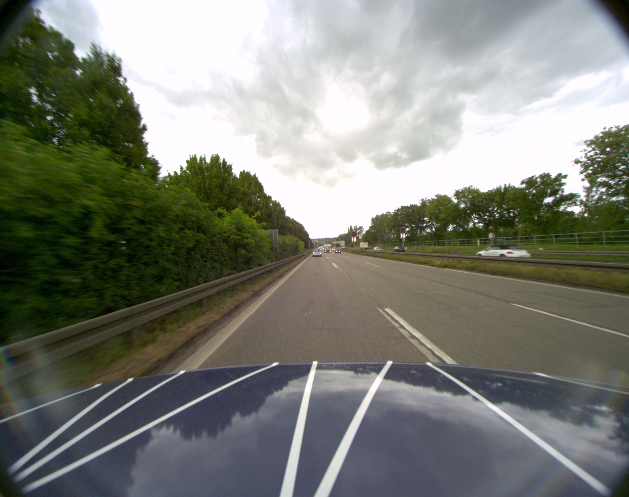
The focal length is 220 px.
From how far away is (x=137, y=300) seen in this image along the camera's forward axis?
4.31 m

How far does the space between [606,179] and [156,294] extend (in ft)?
120

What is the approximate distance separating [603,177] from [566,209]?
6003 mm

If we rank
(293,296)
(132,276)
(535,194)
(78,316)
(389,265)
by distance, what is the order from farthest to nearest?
(535,194), (389,265), (293,296), (132,276), (78,316)

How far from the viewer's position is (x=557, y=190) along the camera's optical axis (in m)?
26.9

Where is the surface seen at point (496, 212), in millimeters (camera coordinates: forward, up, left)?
(36805, 6382, -30166)

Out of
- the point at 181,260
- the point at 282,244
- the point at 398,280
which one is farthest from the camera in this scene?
the point at 282,244

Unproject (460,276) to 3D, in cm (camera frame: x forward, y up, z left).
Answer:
(1151, -130, -753)

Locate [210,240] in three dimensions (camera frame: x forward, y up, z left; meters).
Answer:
(6.82, 0.33, 3.25)

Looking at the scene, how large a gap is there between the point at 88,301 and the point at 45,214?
1.36 metres

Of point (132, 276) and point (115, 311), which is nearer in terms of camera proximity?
point (115, 311)

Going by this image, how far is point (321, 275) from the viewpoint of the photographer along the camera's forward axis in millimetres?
13337

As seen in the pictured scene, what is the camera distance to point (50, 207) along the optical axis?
2.86 meters

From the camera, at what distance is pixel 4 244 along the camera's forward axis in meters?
2.19

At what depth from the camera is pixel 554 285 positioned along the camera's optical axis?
26.5 ft

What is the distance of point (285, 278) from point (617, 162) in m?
34.1

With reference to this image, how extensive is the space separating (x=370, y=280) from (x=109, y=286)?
375 inches

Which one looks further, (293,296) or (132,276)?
(293,296)

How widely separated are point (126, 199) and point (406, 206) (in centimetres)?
7214

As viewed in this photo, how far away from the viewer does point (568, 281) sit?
780 centimetres

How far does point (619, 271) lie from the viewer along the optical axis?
692cm

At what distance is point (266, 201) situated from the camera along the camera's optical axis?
33940mm

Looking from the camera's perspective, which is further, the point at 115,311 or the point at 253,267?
the point at 253,267
